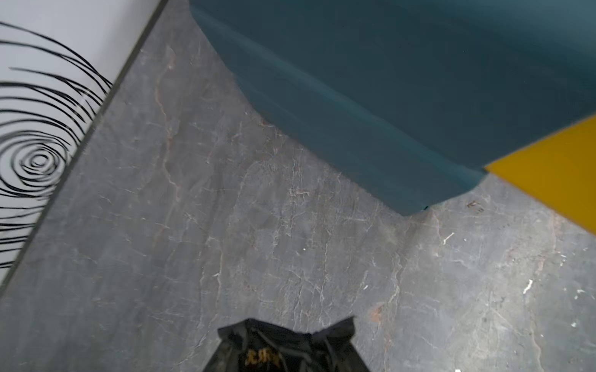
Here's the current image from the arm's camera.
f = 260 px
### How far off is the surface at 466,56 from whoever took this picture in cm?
7.4

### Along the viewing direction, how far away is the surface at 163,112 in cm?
34.2

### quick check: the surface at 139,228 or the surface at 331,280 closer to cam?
surface at 331,280

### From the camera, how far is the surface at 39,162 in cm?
34.9

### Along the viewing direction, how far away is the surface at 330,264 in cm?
27.1

